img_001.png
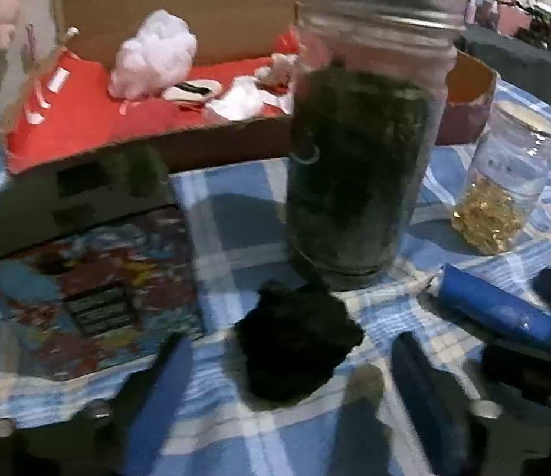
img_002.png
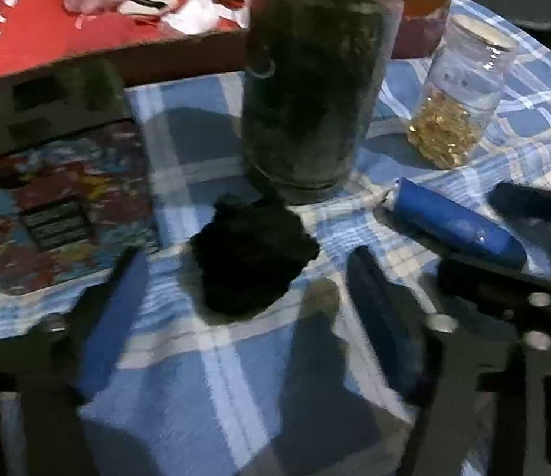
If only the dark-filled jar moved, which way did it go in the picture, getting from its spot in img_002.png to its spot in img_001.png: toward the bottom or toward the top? Toward the bottom
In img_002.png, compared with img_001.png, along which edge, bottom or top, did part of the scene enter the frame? Bottom
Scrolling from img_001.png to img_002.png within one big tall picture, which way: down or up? Down
